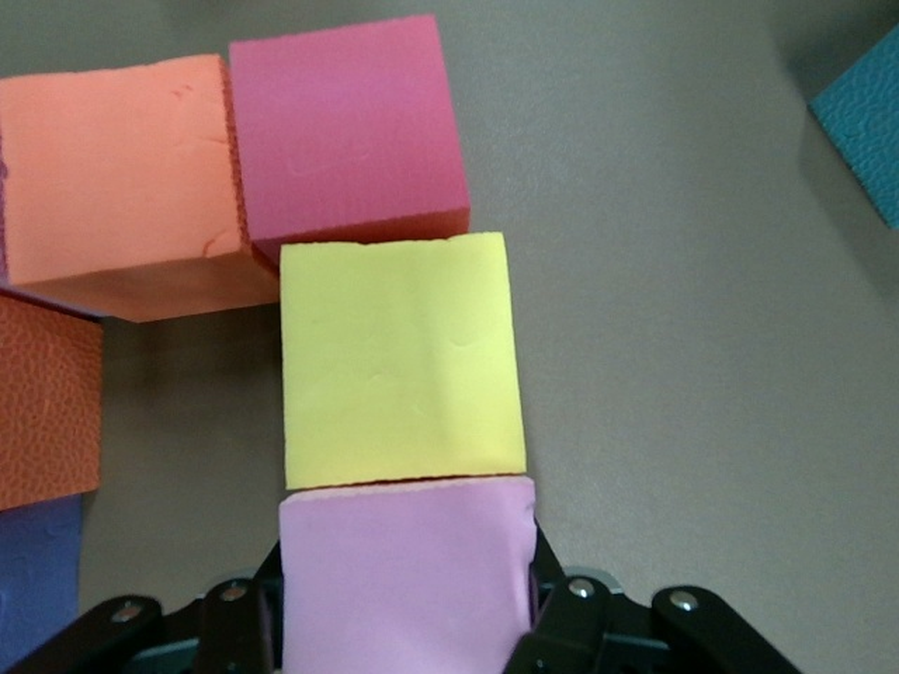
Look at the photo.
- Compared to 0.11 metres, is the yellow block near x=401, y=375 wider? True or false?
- False
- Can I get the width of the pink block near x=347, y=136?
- 0.058 metres
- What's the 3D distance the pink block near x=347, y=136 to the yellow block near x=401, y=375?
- 0.066 metres
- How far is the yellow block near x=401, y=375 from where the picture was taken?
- 0.136 metres
